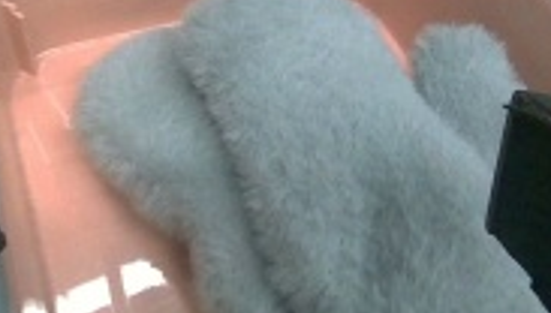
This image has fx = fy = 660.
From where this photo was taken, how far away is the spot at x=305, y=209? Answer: approx. 185 millimetres
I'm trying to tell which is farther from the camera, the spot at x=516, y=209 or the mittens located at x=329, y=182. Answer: the mittens located at x=329, y=182
